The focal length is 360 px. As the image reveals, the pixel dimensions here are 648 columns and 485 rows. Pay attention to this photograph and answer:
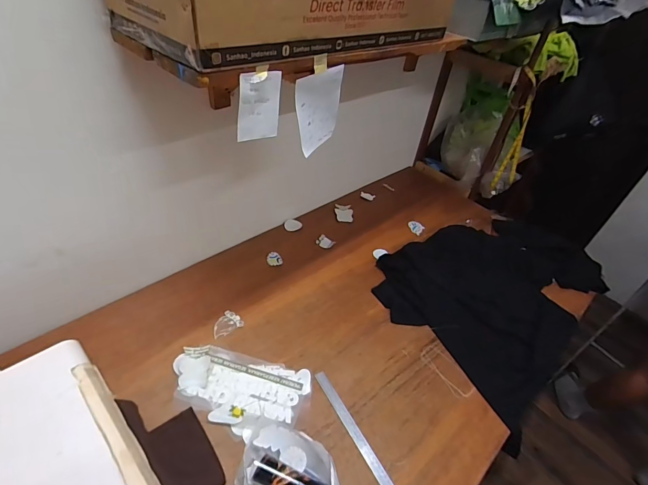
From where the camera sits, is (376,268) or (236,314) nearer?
(236,314)

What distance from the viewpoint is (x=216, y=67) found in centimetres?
49.7

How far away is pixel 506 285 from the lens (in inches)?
47.53

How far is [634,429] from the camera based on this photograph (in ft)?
5.160

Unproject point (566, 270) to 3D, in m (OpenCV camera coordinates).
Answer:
(0.961, 0.112, 1.441)

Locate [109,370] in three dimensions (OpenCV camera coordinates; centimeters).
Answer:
(-49.0, 29.2, 83.6)

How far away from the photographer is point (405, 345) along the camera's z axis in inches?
39.36

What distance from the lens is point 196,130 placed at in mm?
950

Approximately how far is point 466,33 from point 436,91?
65.2cm

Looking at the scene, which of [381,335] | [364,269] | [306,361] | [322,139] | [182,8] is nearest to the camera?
[182,8]

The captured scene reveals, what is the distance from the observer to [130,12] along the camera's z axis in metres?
0.555

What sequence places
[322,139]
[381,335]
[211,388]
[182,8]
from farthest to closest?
1. [381,335]
2. [211,388]
3. [322,139]
4. [182,8]

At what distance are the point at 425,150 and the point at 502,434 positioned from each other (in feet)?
4.205

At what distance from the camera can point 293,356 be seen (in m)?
0.928

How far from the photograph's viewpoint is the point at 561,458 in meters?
1.589

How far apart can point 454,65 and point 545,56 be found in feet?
1.048

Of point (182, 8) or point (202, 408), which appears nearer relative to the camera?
point (182, 8)

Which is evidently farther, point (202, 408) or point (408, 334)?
point (408, 334)

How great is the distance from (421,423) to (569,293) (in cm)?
74.0

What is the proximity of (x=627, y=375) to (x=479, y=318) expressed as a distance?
0.983 metres

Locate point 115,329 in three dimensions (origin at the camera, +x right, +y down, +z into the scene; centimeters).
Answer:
(-54.1, 22.5, 94.7)

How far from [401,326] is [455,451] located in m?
0.335

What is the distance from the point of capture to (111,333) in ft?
3.077
